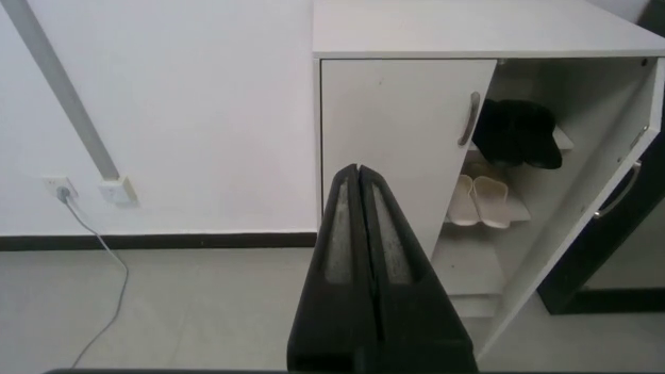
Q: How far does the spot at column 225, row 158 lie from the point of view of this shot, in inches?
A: 33.3in
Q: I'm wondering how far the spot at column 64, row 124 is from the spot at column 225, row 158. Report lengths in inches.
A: 13.9in
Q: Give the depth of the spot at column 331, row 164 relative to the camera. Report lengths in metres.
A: 0.526m
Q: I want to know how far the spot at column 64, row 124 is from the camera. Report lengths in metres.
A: 0.769m
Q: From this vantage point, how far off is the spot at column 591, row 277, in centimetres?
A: 78.0cm
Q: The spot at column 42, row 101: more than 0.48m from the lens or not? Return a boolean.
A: True
